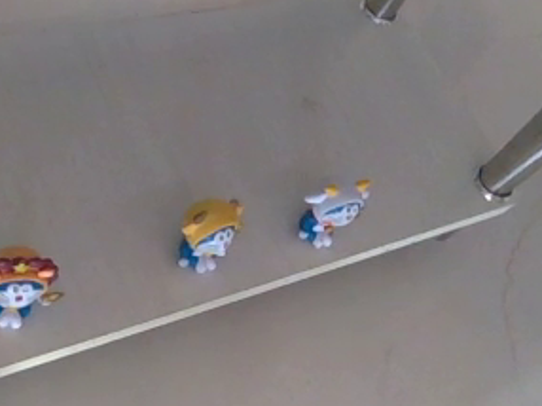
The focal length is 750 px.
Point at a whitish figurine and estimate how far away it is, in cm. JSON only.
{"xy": [213, 221], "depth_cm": 38.4}
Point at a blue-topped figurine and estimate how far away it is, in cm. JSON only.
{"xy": [14, 281], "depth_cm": 33.6}
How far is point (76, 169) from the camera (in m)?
0.421
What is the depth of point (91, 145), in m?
0.433
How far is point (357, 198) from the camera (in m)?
0.418
